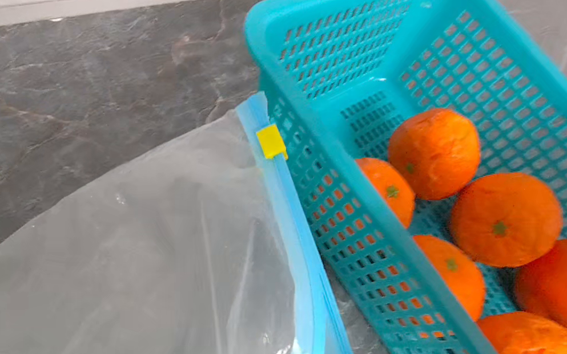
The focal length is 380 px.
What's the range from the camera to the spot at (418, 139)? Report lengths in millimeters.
Approximately 335 millimeters.
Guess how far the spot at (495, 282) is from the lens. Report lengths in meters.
Approximately 0.359 meters.
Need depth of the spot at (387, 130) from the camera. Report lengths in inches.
Approximately 16.0 inches.
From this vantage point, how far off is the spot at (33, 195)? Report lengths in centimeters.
Approximately 23.4 centimeters.
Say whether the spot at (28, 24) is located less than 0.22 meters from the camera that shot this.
No.
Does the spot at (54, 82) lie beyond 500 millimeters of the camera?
No.
